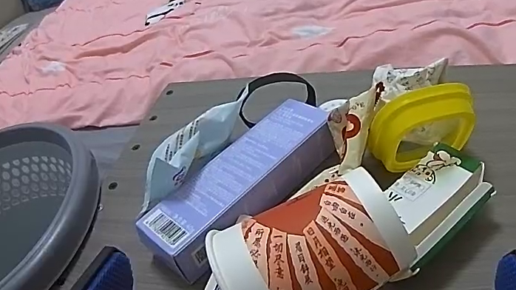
If someone who confuses left with right were asked to point at the object on the left here, which would they point at, the yellow lid or the paper cup? Return JSON. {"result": "the yellow lid"}
If y grows downward from the top of the photo, does the yellow lid have a bigger y than the paper cup? Return JSON. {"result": "no"}
A pointer held at the yellow lid should indicate the paper cup. Which way in the image does it aim horizontally, left or right? Return JSON. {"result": "left"}
